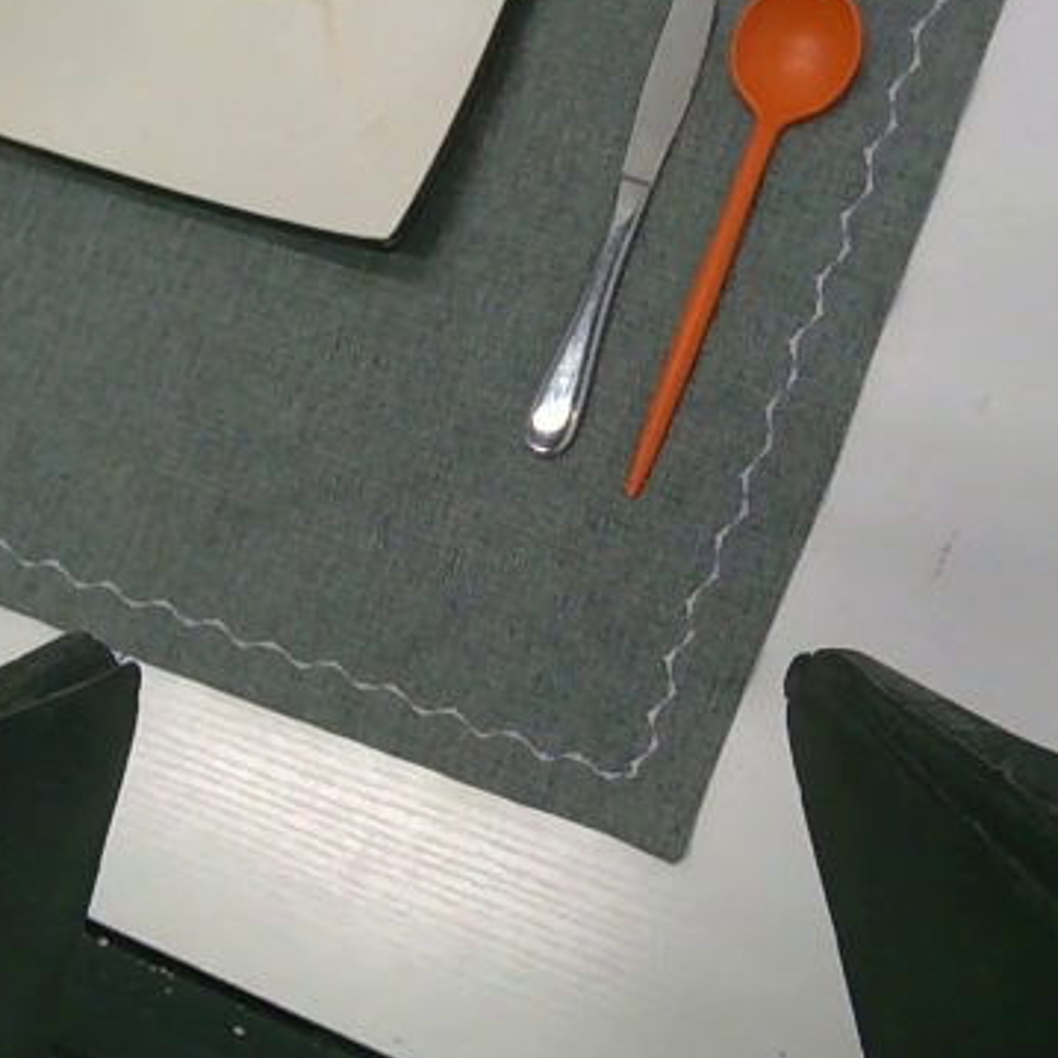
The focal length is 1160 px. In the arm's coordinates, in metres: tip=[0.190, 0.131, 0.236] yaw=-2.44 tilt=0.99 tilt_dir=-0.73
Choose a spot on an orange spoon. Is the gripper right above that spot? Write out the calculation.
Orange spoon: pixel (747, 216)
Spot straight below the gripper: (618, 649)
Gap right in the image ≈ 0.043 m
Gap up in the image ≈ 0.141 m
Image right, in the arm's axes = (cos(yaw), sin(yaw)) = (cos(-2.44), sin(-2.44)) = (-0.764, -0.645)
Image up, in the arm's axes = (-sin(yaw), cos(yaw)) = (0.645, -0.764)
Move = gap right × image right + gap up × image up = 0.043 × (-0.764, -0.645) + 0.141 × (0.645, -0.764) = (0.058, -0.135) m
Target = tip + move = (0.190, 0.131) + (0.058, -0.135) = (0.248, -0.004) m
Length of the move = √(0.058² + (-0.135)²) = 0.147 m
Lined up (within 0.02 m)? 0.147 ≥ 0.02, so no
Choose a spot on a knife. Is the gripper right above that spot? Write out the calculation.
Knife: pixel (632, 204)
Spot straight below the gripper: (618, 649)
Gap right in the image ≈ 0.006 m
Gap up in the image ≈ 0.147 m
Image right, in the arm's axes = (cos(yaw), sin(yaw)) = (cos(-2.44), sin(-2.44)) = (-0.764, -0.645)
Image up, in the arm's axes = (-sin(yaw), cos(yaw)) = (0.645, -0.764)
Move = gap right × image right + gap up × image up = 0.006 × (-0.764, -0.645) + 0.147 × (0.645, -0.764) = (0.090, -0.116) m
Target = tip + move = (0.190, 0.131) + (0.090, -0.116) = (0.280, 0.015) m
Length of the move = √(0.090² + (-0.116)²) = 0.147 m
Lined up (within 0.02 m)? 0.147 ≥ 0.02, so no
